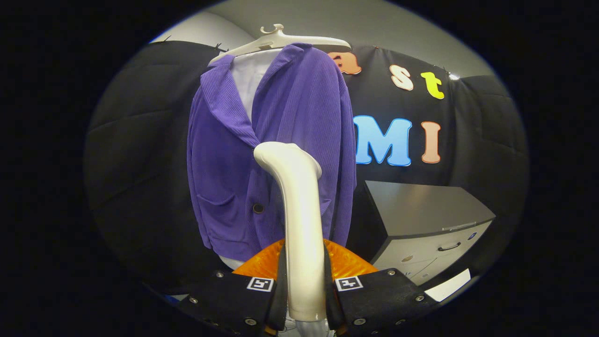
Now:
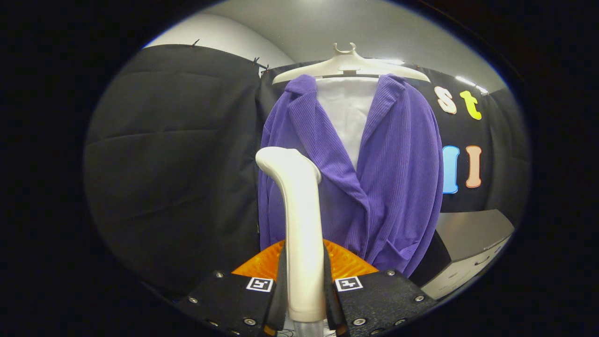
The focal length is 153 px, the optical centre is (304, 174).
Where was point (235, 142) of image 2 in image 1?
[188, 121]
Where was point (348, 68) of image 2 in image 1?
[264, 44]
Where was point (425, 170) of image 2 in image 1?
[320, 118]
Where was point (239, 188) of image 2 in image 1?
hidden
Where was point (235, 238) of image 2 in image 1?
[192, 213]
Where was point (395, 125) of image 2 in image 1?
[285, 81]
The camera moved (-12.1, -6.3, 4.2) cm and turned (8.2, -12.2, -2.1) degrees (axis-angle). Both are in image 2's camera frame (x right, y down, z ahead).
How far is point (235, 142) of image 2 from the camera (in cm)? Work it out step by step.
Same point in image 1: (188, 121)
Lens distortion: too large to triangulate
Depth by eye ~ 78.5 cm
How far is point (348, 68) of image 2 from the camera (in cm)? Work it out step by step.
Same point in image 1: (264, 44)
Lens distortion: too large to triangulate
Depth by eye ~ 24.1 cm
